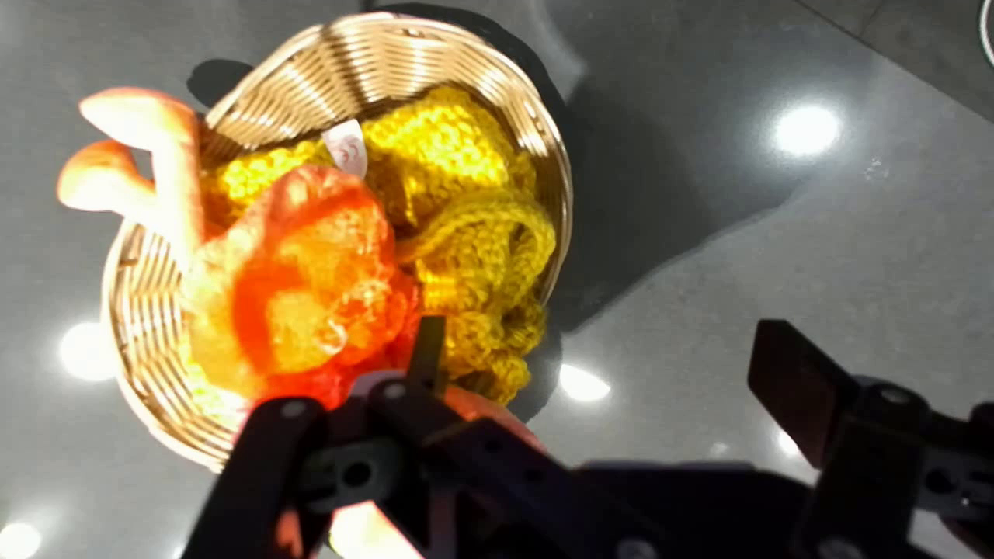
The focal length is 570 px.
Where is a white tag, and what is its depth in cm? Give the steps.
Position in the image: (343, 138)
Edges: (337, 125), (363, 175)
Size in pixels = √((363 − 337)² + (175 − 125)²) = 56 px
Real size ≈ 2.2 cm
Distance = focal length × real size ÷ size in pixels = 570 × 2.2 ÷ 56 = 22.4 cm
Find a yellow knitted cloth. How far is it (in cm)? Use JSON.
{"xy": [450, 177], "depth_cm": 22.2}
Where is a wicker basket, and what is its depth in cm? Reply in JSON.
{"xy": [360, 63], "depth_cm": 24.2}
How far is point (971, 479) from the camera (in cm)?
11.2
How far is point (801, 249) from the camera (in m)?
0.304
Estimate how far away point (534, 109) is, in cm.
23.1
